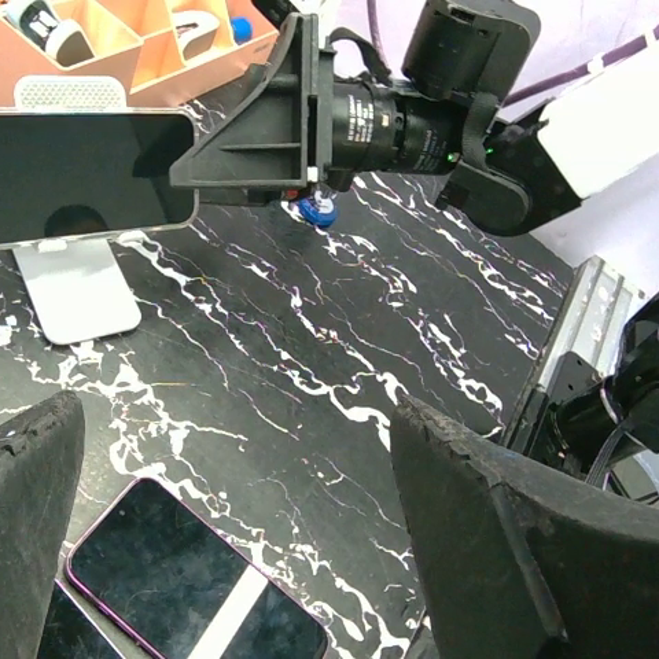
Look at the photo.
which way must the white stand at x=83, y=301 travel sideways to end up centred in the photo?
right

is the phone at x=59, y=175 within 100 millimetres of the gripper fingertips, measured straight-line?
no

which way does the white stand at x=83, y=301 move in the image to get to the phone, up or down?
up

